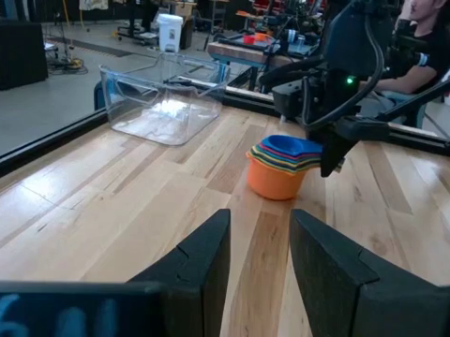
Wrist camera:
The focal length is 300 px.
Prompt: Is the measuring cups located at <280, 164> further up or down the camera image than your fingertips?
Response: up

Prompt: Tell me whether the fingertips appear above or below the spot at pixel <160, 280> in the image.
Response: above

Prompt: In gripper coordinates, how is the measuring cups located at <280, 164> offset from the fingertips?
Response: 1.8 in right, 2.7 in down, 10.7 in forward

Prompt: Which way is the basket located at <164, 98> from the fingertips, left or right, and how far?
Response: 5.0 in left

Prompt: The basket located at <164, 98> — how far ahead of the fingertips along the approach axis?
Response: roughly 15.9 in

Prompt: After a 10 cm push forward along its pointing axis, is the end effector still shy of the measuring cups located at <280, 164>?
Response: yes

